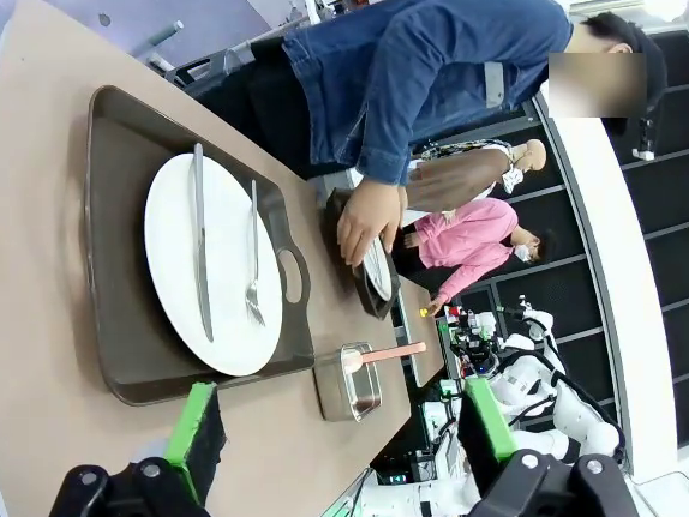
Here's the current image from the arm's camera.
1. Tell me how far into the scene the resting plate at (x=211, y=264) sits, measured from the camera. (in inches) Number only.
18.4
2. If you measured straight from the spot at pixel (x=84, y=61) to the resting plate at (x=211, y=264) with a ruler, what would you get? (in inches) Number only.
10.2
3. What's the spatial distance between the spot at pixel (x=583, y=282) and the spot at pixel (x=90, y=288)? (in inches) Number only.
185.0
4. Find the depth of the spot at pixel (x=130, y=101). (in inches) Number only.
14.5
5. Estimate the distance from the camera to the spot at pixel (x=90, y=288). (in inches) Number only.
11.5
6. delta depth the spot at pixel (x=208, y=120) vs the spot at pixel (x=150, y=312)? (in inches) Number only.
7.6
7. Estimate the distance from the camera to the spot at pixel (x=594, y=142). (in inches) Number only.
154.5
